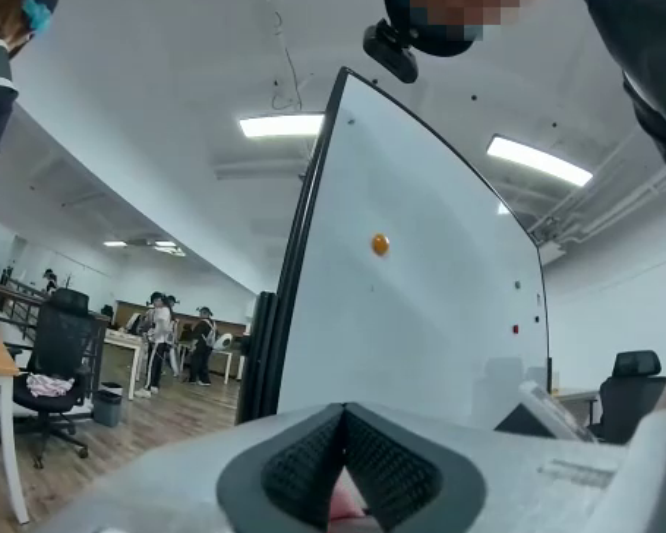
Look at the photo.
From where this photo was taken, how far away is the spot at pixel (185, 235), in metres?
2.928 metres

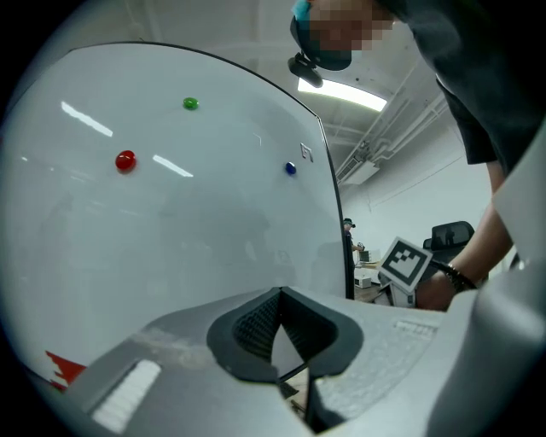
From where this photo was taken, how far away is the spot at pixel (389, 161), in metres?
2.542 metres

